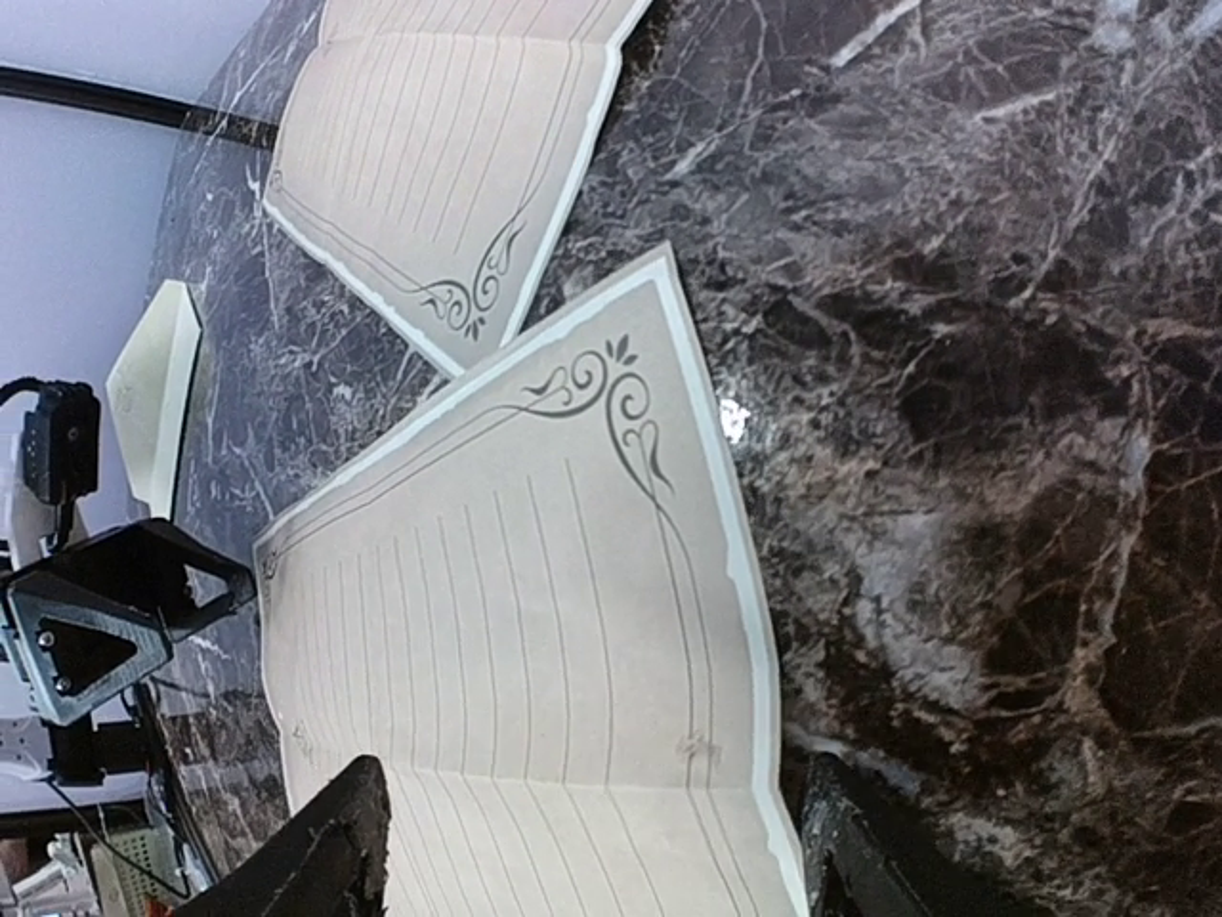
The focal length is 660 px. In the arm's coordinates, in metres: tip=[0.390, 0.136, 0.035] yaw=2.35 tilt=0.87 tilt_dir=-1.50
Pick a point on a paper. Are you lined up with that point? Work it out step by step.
Paper: pixel (516, 610)
Going straight down, the gripper lands at: (689, 747)
Error right in the picture ~ -0.048 m
Error up in the picture ~ 0.022 m
Picture right, in the arm's axes = (cos(yaw), sin(yaw)) = (cos(2.35), sin(2.35)) = (-0.703, 0.711)
Picture up, in the arm's axes = (-sin(yaw), cos(yaw)) = (-0.711, -0.703)
Move = error right * picture right + error up * picture up = -0.048 * (-0.703, 0.711) + 0.022 * (-0.711, -0.703) = (0.018, -0.050) m
Goal = tip + move = (0.390, 0.136) + (0.018, -0.050) = (0.408, 0.086) m
Distance to move = sqrt(0.018**2 + (-0.050)**2) = 0.053 m
Lined up (within 0.02 m)? 0.053 >= 0.02, so no
